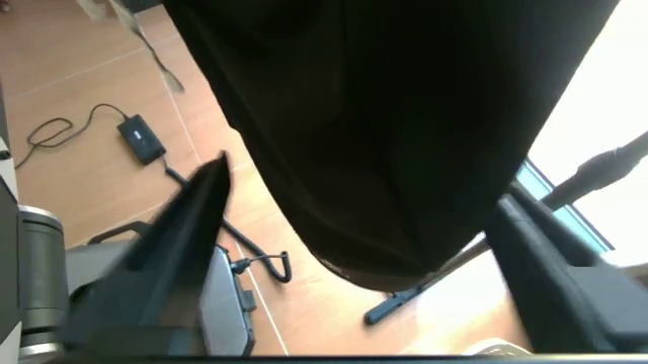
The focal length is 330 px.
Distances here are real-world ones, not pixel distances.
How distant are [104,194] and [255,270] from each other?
26.13 inches

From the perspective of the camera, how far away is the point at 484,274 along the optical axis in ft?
3.416

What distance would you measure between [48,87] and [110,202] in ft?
2.307

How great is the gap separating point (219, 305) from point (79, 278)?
0.367 m

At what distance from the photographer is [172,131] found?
1344 mm

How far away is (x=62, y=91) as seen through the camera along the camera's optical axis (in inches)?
56.30

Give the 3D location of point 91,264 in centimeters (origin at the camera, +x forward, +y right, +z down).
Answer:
(85.0, -60.5, 21.9)

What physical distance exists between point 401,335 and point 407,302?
9.7 cm

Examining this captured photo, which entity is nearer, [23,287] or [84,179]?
[23,287]

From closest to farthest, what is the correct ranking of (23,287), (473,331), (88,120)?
(23,287)
(473,331)
(88,120)

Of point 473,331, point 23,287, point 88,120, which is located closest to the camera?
point 23,287

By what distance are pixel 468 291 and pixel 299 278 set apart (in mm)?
536

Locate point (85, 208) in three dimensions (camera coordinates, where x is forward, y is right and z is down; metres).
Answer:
(1.197, -0.875, 0.101)

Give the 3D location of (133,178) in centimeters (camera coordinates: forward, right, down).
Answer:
(125.4, -72.8, -1.2)

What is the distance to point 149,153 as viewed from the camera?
50.28 inches

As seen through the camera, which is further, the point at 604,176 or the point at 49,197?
the point at 49,197

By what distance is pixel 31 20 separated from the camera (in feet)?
5.304

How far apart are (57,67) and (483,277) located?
1985 mm

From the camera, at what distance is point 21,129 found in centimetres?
134.5

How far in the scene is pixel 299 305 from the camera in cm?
101.5

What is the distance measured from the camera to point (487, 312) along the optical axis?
0.988m

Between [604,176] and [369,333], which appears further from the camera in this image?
[369,333]

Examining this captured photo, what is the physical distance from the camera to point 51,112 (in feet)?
4.535
